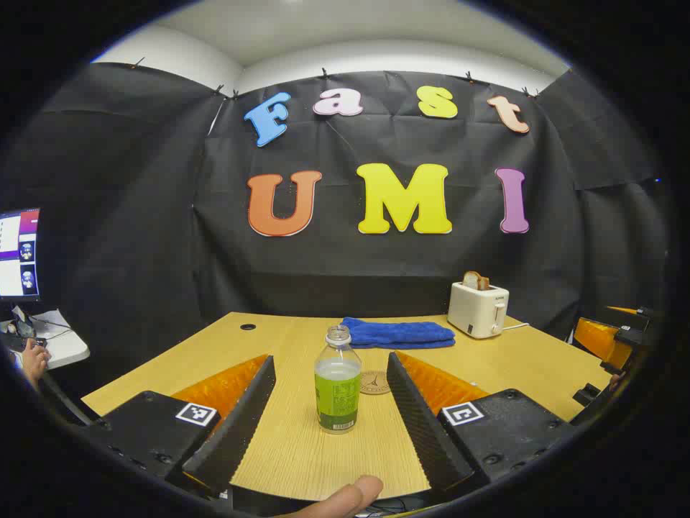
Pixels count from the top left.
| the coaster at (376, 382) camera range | 37 centimetres |
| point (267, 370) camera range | 12 centimetres |
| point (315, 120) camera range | 81 centimetres |
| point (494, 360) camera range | 40 centimetres |
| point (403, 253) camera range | 76 centimetres |
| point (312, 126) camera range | 82 centimetres |
